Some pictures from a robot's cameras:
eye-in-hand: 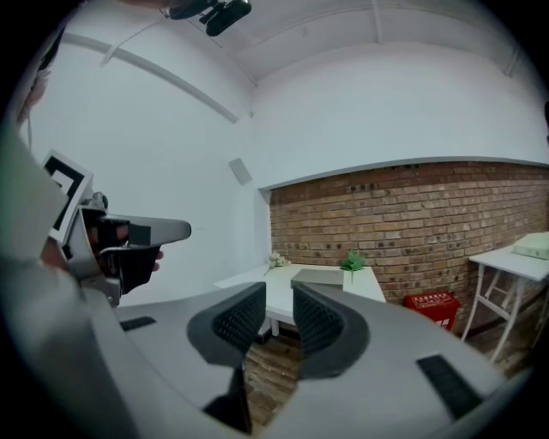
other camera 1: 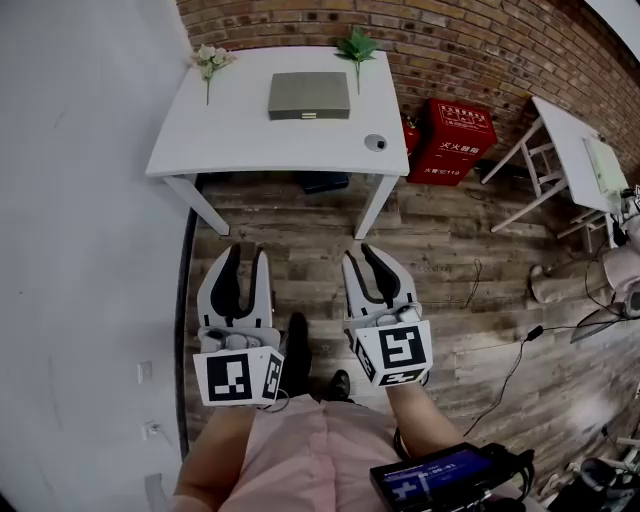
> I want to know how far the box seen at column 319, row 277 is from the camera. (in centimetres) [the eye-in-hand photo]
~56.9 cm
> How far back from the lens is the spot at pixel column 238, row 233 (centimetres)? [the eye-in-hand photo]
~105.7 cm
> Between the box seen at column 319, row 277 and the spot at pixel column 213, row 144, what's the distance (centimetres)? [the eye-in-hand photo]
~121.2 cm
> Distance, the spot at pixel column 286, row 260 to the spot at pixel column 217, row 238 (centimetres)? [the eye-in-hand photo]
~55.4 cm
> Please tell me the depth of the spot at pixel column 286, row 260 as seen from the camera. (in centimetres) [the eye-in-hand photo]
~100.4 cm
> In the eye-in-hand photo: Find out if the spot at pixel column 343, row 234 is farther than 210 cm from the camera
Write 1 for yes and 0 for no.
0
